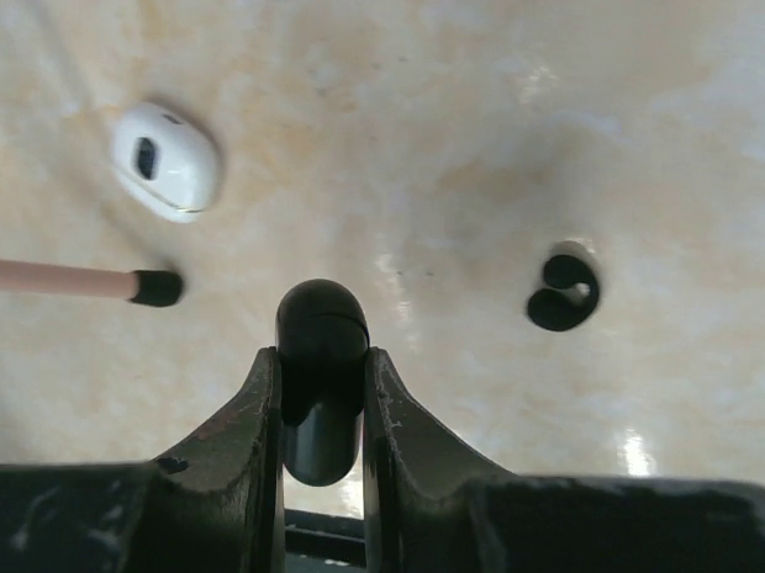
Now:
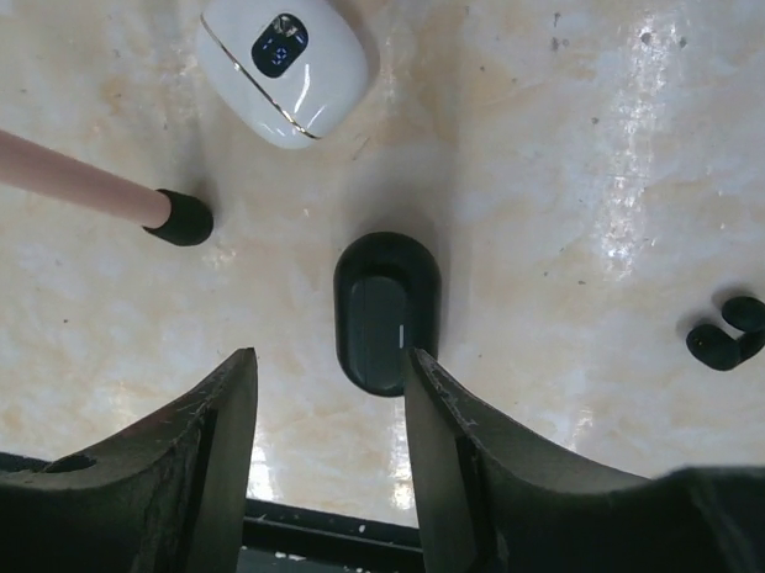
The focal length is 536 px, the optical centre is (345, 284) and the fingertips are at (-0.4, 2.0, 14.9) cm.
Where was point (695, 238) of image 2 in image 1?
[496, 213]
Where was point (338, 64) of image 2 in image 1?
[185, 159]
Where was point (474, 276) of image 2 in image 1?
[353, 287]
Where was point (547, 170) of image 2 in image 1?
[361, 188]
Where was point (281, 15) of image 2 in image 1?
[138, 139]
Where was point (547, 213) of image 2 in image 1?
[378, 222]
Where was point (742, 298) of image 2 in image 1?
[554, 258]
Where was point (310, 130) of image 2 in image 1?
[191, 207]
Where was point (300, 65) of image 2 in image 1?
[163, 167]
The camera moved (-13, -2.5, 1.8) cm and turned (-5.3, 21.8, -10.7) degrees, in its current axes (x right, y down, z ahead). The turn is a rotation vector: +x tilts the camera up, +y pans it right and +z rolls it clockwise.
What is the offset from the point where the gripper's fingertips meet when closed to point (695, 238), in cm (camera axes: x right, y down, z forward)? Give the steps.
In image 1: (496, 213)
Lens distortion: small
Corrected for the turn = (496, 213) rotated by (5.3, -21.8, 10.7) degrees = (305, 175)
Disparity in x = 305 - 695 = -390 px
Pixels from centre = 305 - 345 = -40 px
Depth = (focal length * move right - pixels from centre * move ahead) / disparity = (536 * (-13) - (-40) * 1.8) / (-390) = (-6968 - (-72)) / (-390) = -6896 / (-390) = 17.7 cm
Right of the camera ≈ 11.7 cm
Down from the camera ≈ -1.6 cm
From the fingertips = (right, down, depth) - fingertips = (11.7, -1.6, 17.7) - (-0.4, 2.0, 14.9) = (12.1, -3.6, 2.8) cm
Between the fingers? no
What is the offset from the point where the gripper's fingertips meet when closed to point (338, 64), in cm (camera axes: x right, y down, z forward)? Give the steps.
In image 1: (185, 159)
Lens distortion: small
Corrected for the turn = (185, 159) rotated by (5.3, -21.8, 10.7) degrees = (-48, 15)
Disparity in x = -48 - 338 = -386 px
Pixels from centre = -48 - 345 = -393 px
Depth = (focal length * move right - pixels from centre * move ahead) / disparity = (536 * (-13) - (-393) * 1.8) / (-386) = (-6968 - (-707.4)) / (-386) = -6260.6 / (-386) = 16.2 cm
Right of the camera = (x - centre x) * depth / focal length = (338 - 345) * 16.2 / 536 = -0.2 cm
Down from the camera = (y - centre y) * depth / focal length = (64 - 284) * 16.2 / 536 = -6.6 cm
From the fingertips = (right, down, depth) - fingertips = (-0.2, -6.6, 16.2) - (-0.4, 2.0, 14.9) = (0.2, -8.6, 1.3) cm
Between the fingers? no
